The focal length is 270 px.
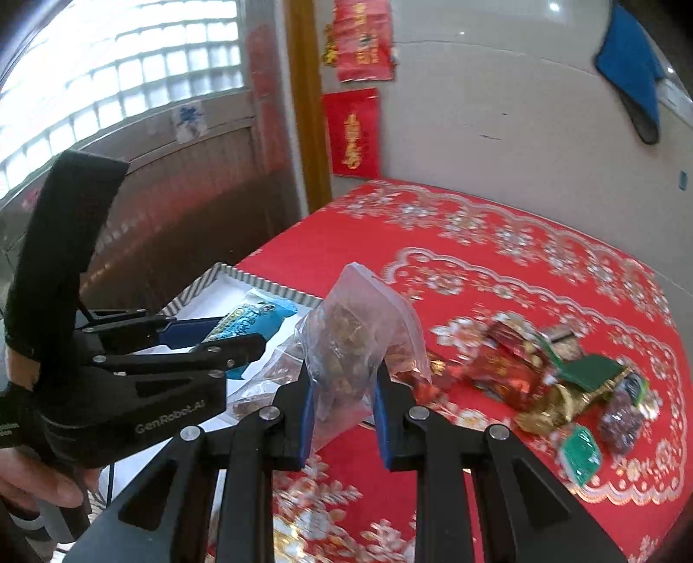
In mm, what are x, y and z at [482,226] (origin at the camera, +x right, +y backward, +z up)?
(264, -447, 125)

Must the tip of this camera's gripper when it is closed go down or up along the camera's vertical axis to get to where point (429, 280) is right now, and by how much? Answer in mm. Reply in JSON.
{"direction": "up", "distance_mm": 52}

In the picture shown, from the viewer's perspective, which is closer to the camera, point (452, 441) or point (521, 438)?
point (452, 441)

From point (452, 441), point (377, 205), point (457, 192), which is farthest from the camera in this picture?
point (457, 192)

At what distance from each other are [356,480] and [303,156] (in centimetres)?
73.9

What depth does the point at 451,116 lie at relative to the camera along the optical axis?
481 mm

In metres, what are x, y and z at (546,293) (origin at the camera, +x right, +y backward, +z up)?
(0.292, -0.302, -0.002)

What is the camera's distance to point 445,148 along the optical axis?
540 millimetres

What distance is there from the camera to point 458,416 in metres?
0.202

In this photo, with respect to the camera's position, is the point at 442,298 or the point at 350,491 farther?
the point at 442,298

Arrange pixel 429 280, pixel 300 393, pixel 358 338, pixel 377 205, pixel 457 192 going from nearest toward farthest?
1. pixel 300 393
2. pixel 358 338
3. pixel 429 280
4. pixel 377 205
5. pixel 457 192

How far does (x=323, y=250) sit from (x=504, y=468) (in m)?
0.387

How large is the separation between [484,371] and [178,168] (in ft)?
2.004

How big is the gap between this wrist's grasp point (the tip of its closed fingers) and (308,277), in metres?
0.247

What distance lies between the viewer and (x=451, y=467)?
0.051 m

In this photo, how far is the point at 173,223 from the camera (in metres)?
0.469

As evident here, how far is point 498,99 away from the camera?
1.288ft

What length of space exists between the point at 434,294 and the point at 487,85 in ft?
1.636

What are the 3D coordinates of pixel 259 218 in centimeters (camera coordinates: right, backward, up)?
(-22.4, -67.1, 19.9)

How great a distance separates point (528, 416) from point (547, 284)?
23.7 cm

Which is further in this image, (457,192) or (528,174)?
(457,192)

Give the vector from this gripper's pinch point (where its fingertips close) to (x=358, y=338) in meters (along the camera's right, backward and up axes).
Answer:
(0.005, 0.012, 0.016)

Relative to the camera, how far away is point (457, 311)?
0.969 ft

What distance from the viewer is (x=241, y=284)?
33.7 cm

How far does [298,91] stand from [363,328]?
0.715 meters

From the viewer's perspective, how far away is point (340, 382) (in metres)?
0.117

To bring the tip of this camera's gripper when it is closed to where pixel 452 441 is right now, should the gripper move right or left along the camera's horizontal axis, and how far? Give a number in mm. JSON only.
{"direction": "right", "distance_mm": 29}
